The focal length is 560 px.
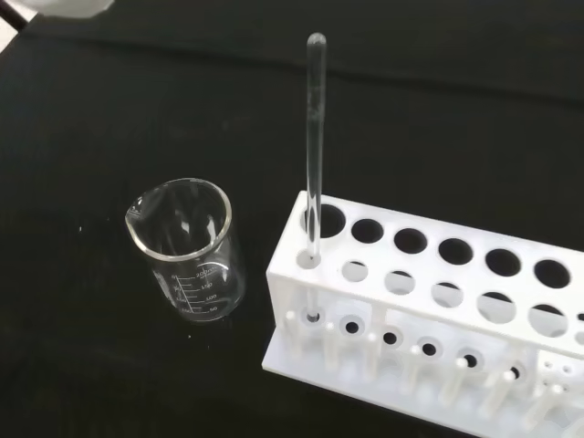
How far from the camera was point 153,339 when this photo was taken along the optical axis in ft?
1.391

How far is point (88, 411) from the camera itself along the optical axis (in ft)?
1.295

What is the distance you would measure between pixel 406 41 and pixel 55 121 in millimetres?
385

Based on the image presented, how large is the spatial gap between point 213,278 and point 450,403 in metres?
0.180

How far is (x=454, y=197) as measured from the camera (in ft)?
1.604

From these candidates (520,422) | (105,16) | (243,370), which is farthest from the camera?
(105,16)

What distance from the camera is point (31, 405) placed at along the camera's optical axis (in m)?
0.400

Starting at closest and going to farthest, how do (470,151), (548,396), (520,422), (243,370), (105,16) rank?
1. (548,396)
2. (520,422)
3. (243,370)
4. (470,151)
5. (105,16)

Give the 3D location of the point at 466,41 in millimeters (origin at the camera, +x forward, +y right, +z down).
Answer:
(617, 189, -196)

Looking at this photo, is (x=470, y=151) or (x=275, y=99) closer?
(x=470, y=151)

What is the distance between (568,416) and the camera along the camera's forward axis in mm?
360

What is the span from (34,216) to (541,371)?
0.431m

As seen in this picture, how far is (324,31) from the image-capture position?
0.644 metres

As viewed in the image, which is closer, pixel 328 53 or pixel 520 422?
pixel 520 422

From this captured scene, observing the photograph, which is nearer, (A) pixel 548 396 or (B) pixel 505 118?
(A) pixel 548 396

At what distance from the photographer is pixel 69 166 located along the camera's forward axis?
0.538 meters

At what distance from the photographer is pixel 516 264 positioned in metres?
0.358

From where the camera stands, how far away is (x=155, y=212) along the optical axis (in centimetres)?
39.6

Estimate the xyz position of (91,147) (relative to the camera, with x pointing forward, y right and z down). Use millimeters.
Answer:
(552, -199, -71)

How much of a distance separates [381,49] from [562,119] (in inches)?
7.91

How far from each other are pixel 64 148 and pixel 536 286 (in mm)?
444

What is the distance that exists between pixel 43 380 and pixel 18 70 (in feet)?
1.254

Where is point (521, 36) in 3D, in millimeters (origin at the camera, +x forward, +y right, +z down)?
(617, 249, -202)
